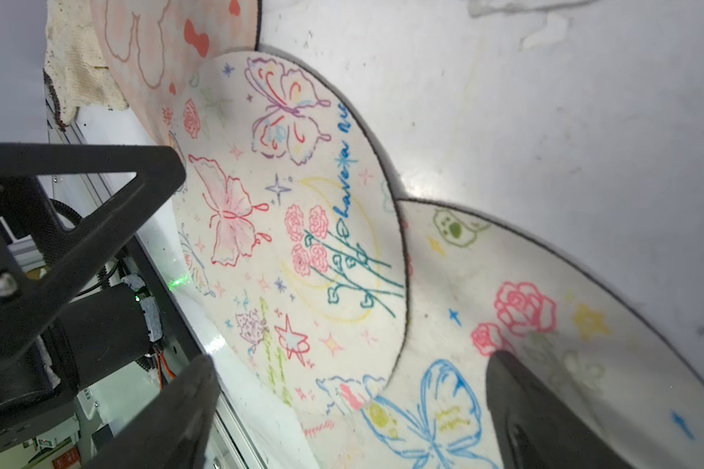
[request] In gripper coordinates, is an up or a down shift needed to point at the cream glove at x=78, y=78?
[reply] up
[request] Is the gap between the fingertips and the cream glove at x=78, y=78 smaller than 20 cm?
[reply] no
